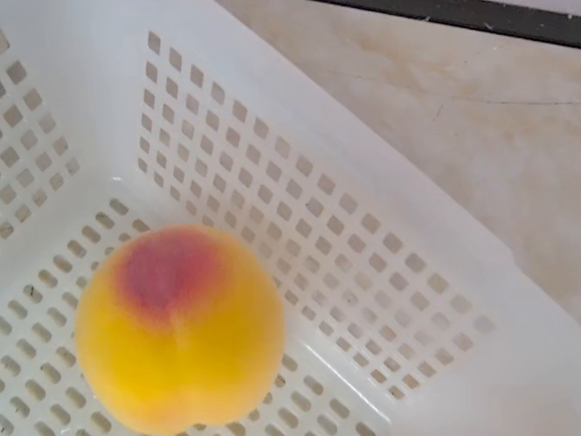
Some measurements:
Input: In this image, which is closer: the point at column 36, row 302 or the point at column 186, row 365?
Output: point at column 186, row 365
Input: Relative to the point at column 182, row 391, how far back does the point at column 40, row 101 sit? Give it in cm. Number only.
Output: 4.2
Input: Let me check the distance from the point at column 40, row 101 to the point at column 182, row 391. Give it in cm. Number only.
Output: 12.8
